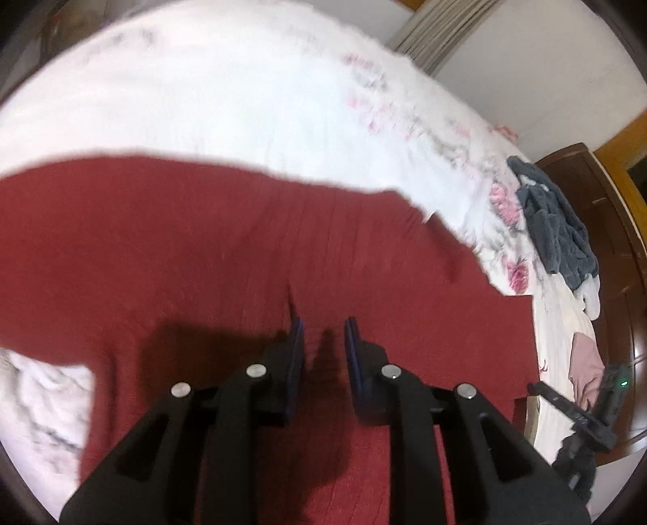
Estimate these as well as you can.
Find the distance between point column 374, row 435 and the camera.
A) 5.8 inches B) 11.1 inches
A
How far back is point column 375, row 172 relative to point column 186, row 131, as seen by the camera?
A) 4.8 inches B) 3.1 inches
A
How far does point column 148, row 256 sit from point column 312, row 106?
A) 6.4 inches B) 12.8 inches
B
